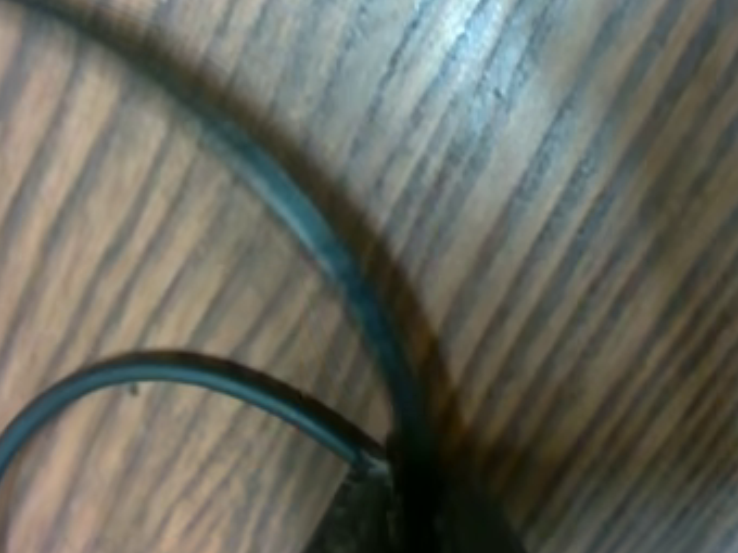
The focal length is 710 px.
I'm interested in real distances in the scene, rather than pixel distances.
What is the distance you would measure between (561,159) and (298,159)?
3.5cm

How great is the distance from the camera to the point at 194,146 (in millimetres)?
102

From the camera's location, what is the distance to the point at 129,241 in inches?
4.34

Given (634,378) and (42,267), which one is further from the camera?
(42,267)

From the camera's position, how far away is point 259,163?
0.10 meters

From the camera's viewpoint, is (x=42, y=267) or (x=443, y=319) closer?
(x=443, y=319)

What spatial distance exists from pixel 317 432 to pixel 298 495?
0.01m

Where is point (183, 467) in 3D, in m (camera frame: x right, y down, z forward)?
(-0.030, 0.031, 0.119)

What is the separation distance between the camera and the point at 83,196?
0.11 metres

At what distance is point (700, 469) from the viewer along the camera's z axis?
89 mm

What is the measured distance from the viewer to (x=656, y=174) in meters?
0.08

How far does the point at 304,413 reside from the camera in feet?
0.34

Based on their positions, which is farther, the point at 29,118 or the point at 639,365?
the point at 29,118

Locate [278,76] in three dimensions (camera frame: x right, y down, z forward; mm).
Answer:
(-12, -27, 95)

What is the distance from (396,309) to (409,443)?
0.02m

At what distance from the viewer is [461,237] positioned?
92 mm

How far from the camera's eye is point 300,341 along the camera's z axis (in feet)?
0.34

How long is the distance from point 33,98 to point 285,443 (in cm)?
6.5

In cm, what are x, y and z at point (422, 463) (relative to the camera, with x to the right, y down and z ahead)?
(0.8, 2.6, 9.8)

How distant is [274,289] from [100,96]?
0.04 metres
